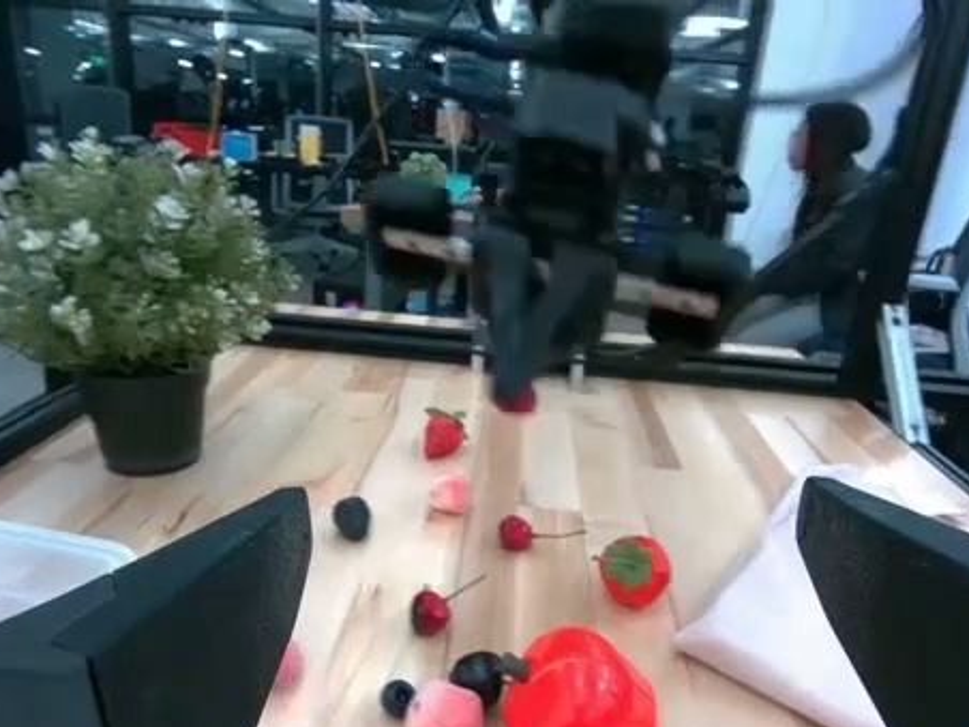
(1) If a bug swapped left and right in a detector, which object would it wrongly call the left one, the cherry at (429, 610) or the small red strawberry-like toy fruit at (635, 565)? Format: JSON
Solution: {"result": "the small red strawberry-like toy fruit"}
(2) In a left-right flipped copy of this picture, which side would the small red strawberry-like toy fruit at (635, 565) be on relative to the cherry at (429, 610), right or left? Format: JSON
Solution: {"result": "left"}
